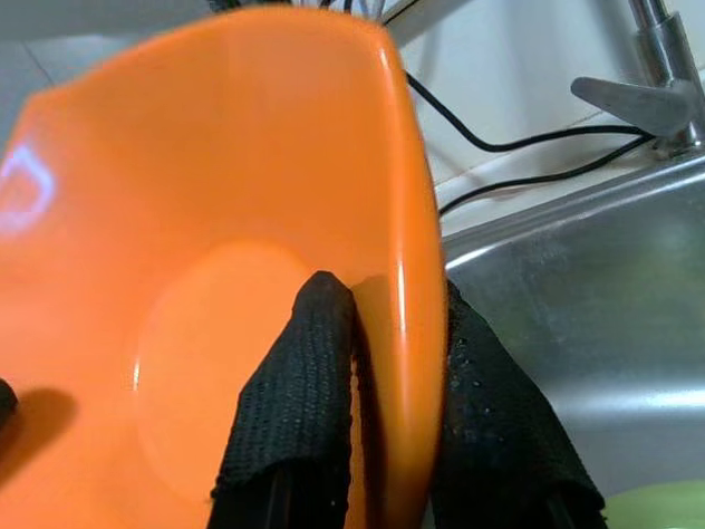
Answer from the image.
Prompt: Is the surface at 462,375 or the tap at 654,75 the nearer one?
Response: surface at 462,375

Prompt: Is the surface at 17,423 in front of the surface at 489,105, as seen from the camera?
Response: yes

Prompt: Depth reading at the surface at 374,355 (centimetres)? Number only.
Response: 8

Prompt: What's the distance to the surface at 620,378 from the camera position (centimetres)? Number only.
Response: 35

